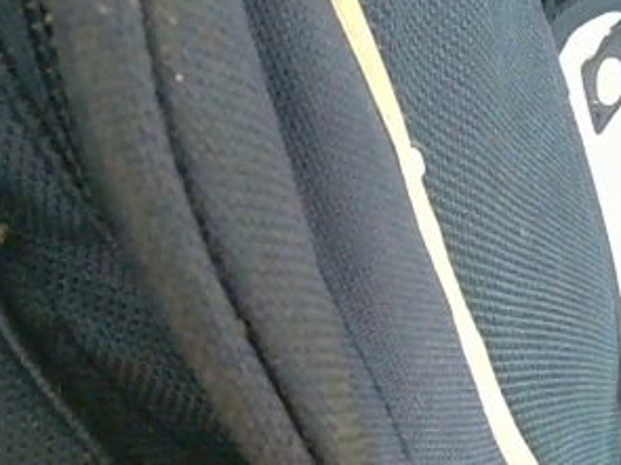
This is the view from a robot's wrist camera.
The direct distance between the surface at 1,106 and the surface at 333,360 works out to 3.7 centimeters.
Looking through the camera, the surface at 333,360 is about 7.1 centimeters away.
Along the camera's viewing axis, the surface at 169,451 is 8.4 centimeters out.
